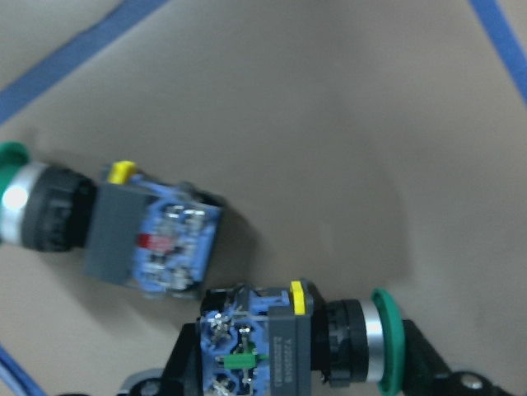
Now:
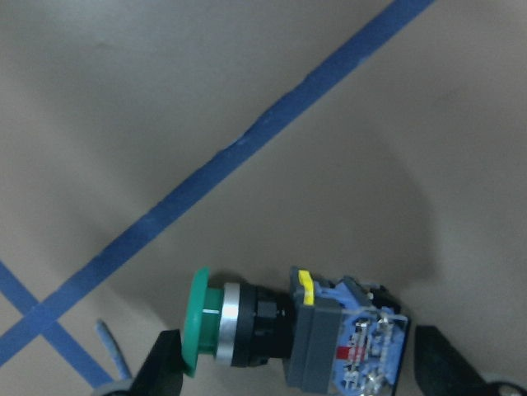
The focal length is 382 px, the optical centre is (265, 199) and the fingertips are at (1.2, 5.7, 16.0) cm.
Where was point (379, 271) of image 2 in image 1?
[228, 188]
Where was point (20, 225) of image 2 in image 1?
out of view
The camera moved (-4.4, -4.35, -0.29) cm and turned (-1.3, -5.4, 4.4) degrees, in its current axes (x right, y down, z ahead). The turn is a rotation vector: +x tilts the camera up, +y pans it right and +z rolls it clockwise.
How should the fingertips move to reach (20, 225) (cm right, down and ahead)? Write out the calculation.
Match in image 1: out of view, so can't triangulate
Depth by eye ≈ 15.7 cm
Right of the camera = (x - centre x) * depth / focal length = (20 - 265) * 15.7 / 382 = -10.1 cm
Down from the camera = (y - centre y) * depth / focal length = (225 - 199) * 15.7 / 382 = 1.1 cm
From the fingertips = (right, down, depth) - fingertips = (-10.1, 1.1, 15.7) - (1.2, 5.7, 16.0) = (-11.3, -4.6, -0.3) cm
Between the fingers? no
